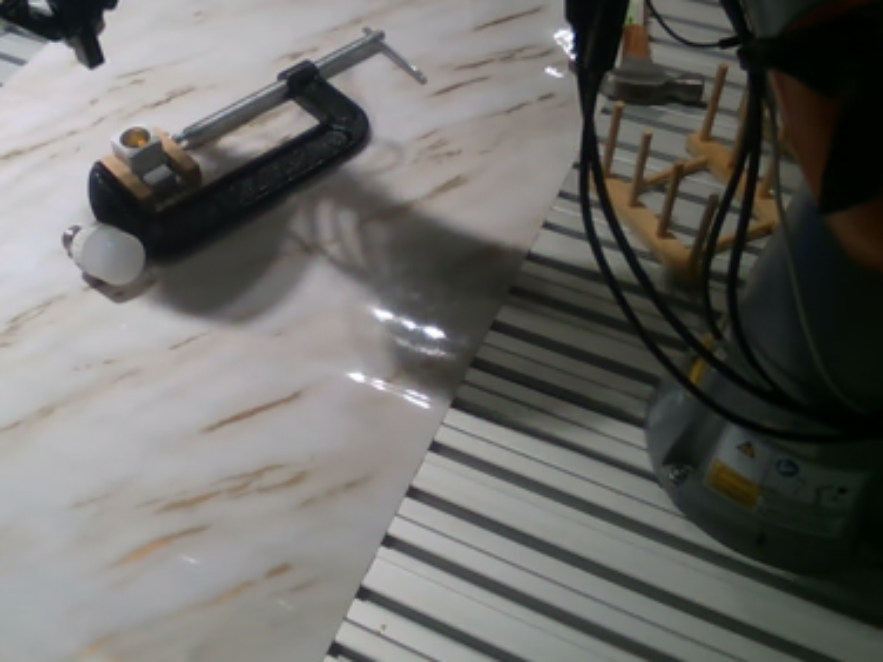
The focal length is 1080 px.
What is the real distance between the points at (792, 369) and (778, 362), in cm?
1.0
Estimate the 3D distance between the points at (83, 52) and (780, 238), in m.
0.543
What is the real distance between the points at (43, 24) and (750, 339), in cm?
55.9
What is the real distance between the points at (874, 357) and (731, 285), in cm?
10.5
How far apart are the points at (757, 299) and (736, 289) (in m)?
0.024
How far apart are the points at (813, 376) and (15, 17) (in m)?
0.607
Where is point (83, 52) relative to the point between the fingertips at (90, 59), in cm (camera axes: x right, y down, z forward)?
-0.1, -0.1, -2.4
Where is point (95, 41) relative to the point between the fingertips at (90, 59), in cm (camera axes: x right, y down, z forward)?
0.9, -1.1, -2.2
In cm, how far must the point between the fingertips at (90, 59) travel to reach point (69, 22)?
5.6
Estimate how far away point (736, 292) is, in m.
0.712
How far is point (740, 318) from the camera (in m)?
0.700
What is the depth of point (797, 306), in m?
0.668
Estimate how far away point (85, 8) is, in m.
0.852
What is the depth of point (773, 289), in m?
0.681
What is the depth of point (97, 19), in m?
0.864
